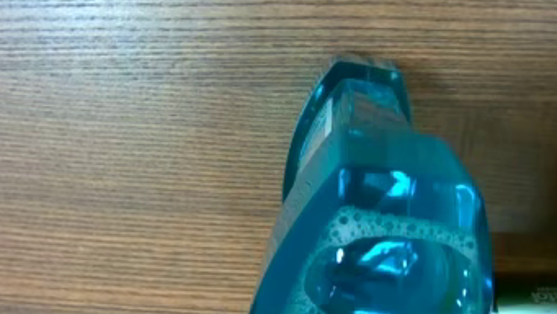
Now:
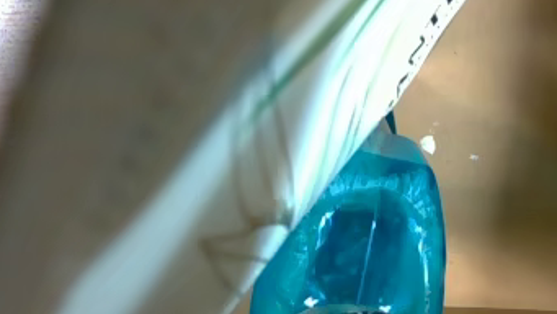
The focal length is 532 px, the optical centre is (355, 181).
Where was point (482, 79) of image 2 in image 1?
out of view
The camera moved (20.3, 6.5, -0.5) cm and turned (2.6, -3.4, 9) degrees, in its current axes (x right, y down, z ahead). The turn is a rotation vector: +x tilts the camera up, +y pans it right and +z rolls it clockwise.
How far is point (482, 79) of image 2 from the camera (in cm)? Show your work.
In image 1: out of view, so can't triangulate
Estimated depth ≈ 22.1 cm
